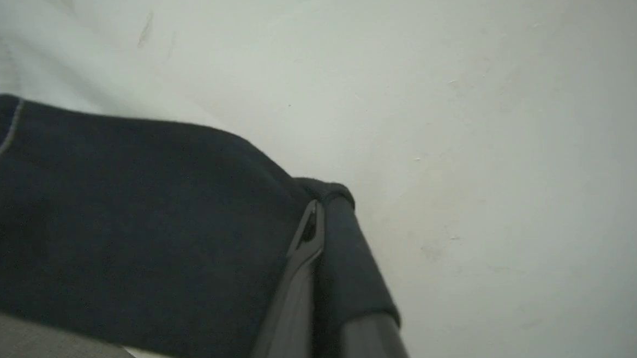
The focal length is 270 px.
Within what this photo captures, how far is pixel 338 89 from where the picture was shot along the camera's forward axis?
0.628 ft

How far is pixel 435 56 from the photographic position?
17.3 centimetres

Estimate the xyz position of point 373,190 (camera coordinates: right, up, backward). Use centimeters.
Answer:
(4.8, -1.0, -23.3)

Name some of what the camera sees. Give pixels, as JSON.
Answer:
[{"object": "garment", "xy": [133, 223]}]

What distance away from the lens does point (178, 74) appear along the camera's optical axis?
0.655 ft

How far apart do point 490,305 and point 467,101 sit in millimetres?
243

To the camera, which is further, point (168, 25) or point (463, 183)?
point (463, 183)

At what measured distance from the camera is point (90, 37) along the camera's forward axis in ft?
0.63

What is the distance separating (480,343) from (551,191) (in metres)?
0.24

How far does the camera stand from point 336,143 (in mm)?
214

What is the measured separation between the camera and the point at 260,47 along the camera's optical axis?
0.601 feet

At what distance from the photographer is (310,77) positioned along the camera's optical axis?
7.47 inches

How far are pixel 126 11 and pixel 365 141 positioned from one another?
19.2cm

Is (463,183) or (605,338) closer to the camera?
(463,183)

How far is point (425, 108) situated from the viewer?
0.627 feet

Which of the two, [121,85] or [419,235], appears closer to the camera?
[121,85]

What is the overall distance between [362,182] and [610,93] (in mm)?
185

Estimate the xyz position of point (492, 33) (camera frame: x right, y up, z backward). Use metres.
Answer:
(0.110, 0.092, -0.161)
